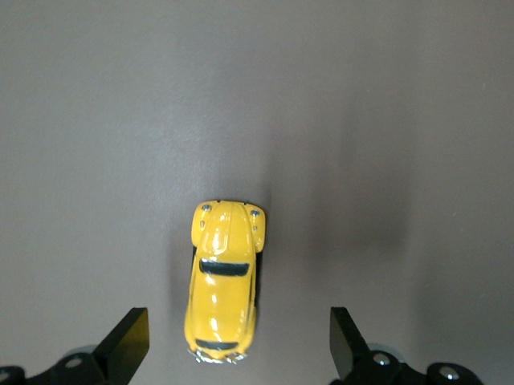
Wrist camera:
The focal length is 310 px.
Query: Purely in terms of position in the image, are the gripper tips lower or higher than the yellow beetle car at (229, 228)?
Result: lower
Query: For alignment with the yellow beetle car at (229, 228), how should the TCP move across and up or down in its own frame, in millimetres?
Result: left: 8 millimetres, then up: 40 millimetres
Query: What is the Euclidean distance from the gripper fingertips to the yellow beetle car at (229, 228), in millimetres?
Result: 50 millimetres
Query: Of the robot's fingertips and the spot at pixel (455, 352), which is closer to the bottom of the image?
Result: the spot at pixel (455, 352)
